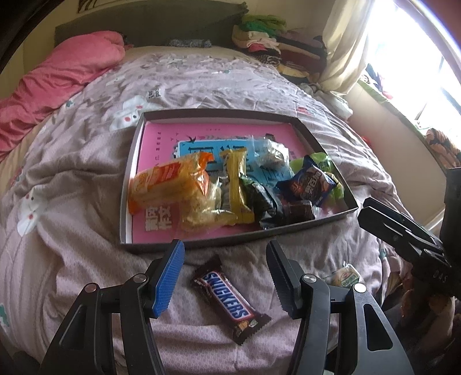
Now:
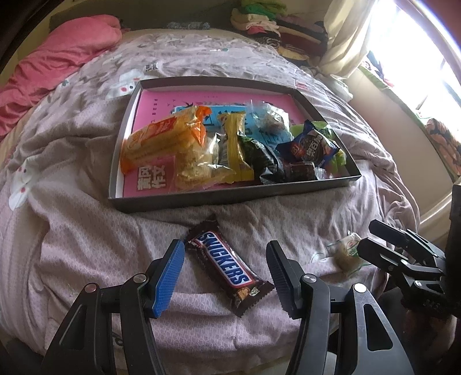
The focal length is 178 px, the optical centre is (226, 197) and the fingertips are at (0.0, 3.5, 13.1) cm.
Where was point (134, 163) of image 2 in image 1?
[141, 205]
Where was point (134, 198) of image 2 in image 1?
[144, 244]
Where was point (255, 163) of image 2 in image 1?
[255, 206]
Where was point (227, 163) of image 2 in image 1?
[229, 207]
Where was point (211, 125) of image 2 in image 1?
[213, 163]
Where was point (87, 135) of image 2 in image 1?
[93, 170]
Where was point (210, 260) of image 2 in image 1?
[213, 297]
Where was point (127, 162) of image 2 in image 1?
[135, 204]
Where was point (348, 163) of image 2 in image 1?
[346, 196]
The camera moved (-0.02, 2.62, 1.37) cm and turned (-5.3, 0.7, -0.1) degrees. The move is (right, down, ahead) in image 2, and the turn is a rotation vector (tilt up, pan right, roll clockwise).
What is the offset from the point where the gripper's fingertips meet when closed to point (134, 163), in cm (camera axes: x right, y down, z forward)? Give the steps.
In image 1: (141, 205)
Lens distortion: too large to triangulate
Estimated depth ≈ 15.9 cm
Right of the camera ≈ -9.3 cm
Down from the camera ≈ -3.4 cm
Offset = (right, down, depth) - fingertips = (-9.3, -3.4, 15.9) - (0.0, 3.5, 13.1) = (-9.3, -6.9, 2.8) cm
If I closed now, would that point be between the fingertips? no
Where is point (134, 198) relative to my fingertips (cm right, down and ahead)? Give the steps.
In image 1: (144, 244)
Lens distortion: too large to triangulate
Estimated depth ≈ 12.5 cm
Right of the camera ≈ -7.1 cm
Down from the camera ≈ 0.0 cm
Offset = (right, down, depth) - fingertips = (-7.1, 0.0, 12.5) - (0.0, 3.5, 13.1) = (-7.1, -3.5, -0.6) cm
If I closed now, would that point be between the fingertips? no
